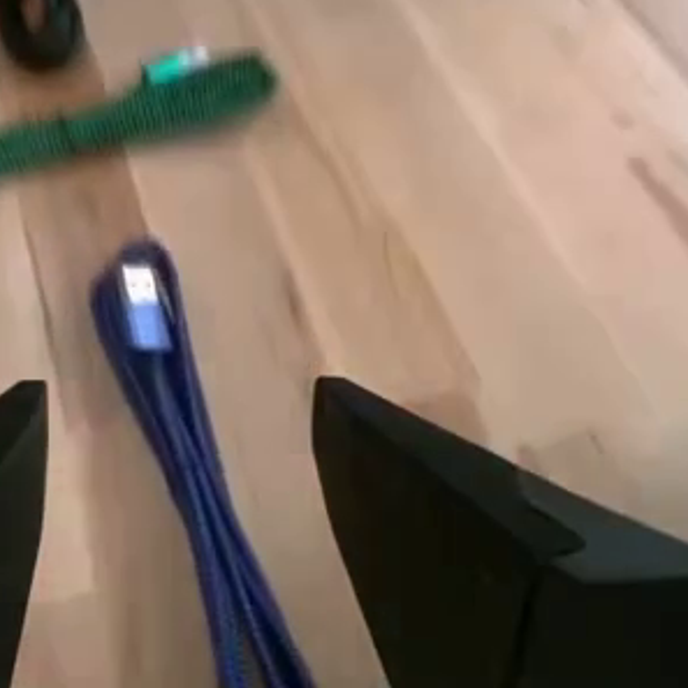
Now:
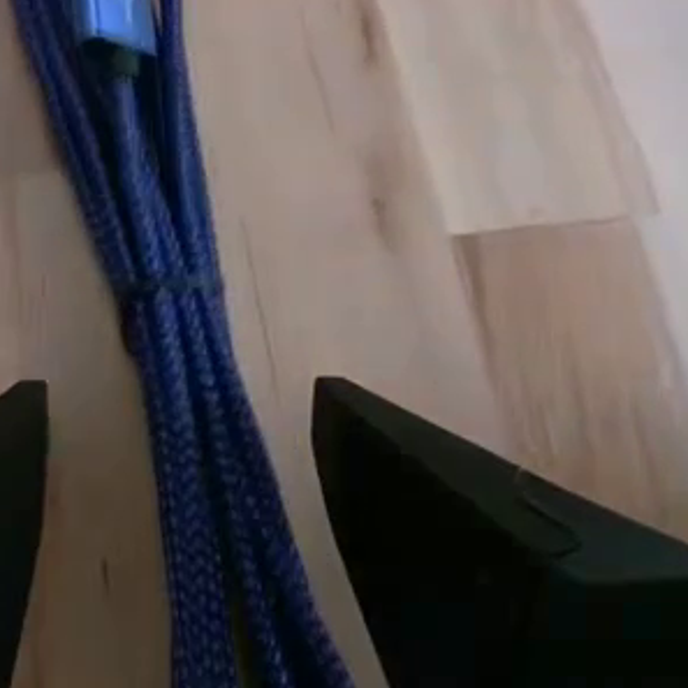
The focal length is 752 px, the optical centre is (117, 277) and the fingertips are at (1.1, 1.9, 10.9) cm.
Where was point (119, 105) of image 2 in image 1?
[155, 379]
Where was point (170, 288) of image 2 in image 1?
[189, 466]
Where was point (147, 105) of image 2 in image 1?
[170, 375]
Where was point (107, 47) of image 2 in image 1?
[147, 355]
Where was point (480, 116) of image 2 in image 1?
[364, 344]
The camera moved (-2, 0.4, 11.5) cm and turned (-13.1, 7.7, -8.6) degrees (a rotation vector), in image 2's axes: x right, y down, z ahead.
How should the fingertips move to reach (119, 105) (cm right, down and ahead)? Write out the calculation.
Match in image 1: (155, 379)
Lens distortion: small
With the camera's turn undone = (155, 379) rotated by (13.1, -7.7, 8.6) degrees = (51, 204)
Shift in y = 204 - 105 = 99 px
Pixels from centre = 204 - 277 = -73 px
Depth = (focal length * move down - pixels from centre * move ahead) / shift = (752 * 0.4 - (-73) * 11.5) / 99 = (300.8 - (-839.5)) / 99 = 1140.3 / 99 = 11.5 cm
Right of the camera = (x - centre x) * depth / focal length = (119 - 117) * 11.5 / 752 = 0.0 cm
Down from the camera = (y - centre y) * depth / focal length = (105 - 277) * 11.5 / 752 = -2.6 cm
Offset = (right, down, depth) - fingertips = (0.0, -2.6, 11.5) - (1.1, 1.9, 10.9) = (-1.1, -4.5, 0.6) cm
Is that point where the fingertips would close? no
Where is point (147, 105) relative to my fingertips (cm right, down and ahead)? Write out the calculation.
Match in image 1: (170, 375)
Lens distortion: small
With the camera's turn undone = (170, 375) rotated by (13.1, -7.7, 8.6) degrees = (66, 202)
Shift in y = 202 - 105 = 97 px
Pixels from centre = 202 - 277 = -75 px
Depth = (focal length * move down - pixels from centre * move ahead) / shift = (752 * 0.4 - (-75) * 11.5) / 97 = (300.8 - (-862.5)) / 97 = 1163.3 / 97 = 12.0 cm
Right of the camera = (x - centre x) * depth / focal length = (147 - 117) * 12.0 / 752 = 0.5 cm
Down from the camera = (y - centre y) * depth / focal length = (105 - 277) * 12.0 / 752 = -2.7 cm
Offset = (right, down, depth) - fingertips = (0.5, -2.7, 12.0) - (1.1, 1.9, 10.9) = (-0.6, -4.6, 1.1) cm
Is that point where the fingertips would close? no
